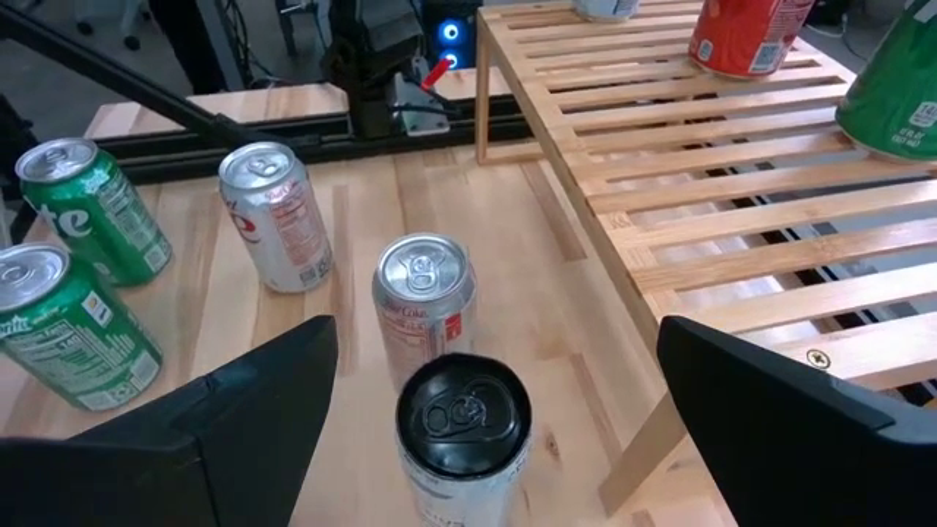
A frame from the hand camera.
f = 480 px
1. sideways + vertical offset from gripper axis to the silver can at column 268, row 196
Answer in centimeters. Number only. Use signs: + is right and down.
[-15.4, +2.2]
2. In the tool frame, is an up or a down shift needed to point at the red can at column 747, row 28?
up
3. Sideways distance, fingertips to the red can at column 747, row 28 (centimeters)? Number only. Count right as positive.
+18.0
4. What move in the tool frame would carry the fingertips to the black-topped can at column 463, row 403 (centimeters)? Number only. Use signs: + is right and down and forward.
[-1.2, +6.6, +6.4]
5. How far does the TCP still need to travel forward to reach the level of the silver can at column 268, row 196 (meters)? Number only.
0.242
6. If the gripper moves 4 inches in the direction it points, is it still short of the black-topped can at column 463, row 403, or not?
no
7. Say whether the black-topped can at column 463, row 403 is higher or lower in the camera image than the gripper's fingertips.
lower
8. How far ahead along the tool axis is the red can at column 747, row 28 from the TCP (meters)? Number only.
0.262
